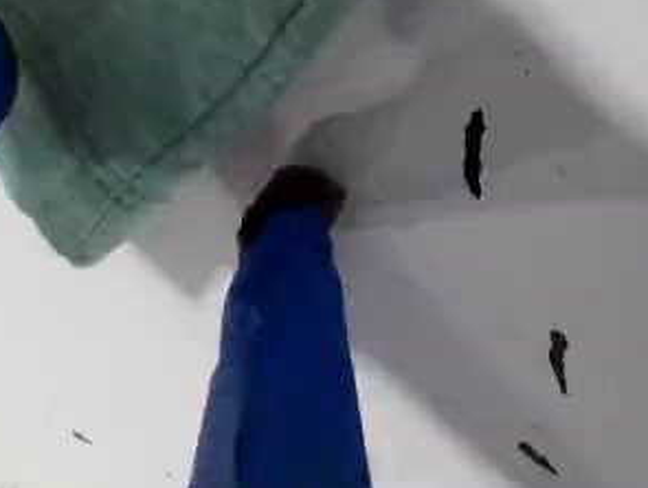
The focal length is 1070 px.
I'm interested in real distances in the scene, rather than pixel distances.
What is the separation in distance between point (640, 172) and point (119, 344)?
97 millimetres

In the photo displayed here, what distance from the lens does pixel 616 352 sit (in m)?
0.151

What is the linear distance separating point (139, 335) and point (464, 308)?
61mm

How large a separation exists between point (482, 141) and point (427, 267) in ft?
0.073

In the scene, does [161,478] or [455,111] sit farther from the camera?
[161,478]

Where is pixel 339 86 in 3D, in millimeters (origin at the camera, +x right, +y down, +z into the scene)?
(2, -21, 148)

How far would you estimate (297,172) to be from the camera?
0.511 ft

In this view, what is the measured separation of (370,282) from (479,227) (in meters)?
0.021

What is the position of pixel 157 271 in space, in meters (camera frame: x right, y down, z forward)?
(-0.028, 0.005, 0.179)

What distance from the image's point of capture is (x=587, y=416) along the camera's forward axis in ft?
0.520

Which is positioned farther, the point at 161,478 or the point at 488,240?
the point at 161,478

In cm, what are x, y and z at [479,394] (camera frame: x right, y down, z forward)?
(2.3, 2.3, 16.4)

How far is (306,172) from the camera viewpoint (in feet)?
0.511

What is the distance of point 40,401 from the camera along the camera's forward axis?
21.1cm

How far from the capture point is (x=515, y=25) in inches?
5.23

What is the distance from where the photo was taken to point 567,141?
0.138 meters

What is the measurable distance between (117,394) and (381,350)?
0.058 metres

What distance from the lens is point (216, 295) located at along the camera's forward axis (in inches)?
6.92

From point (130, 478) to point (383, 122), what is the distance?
100 mm

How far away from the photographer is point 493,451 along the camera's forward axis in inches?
6.63
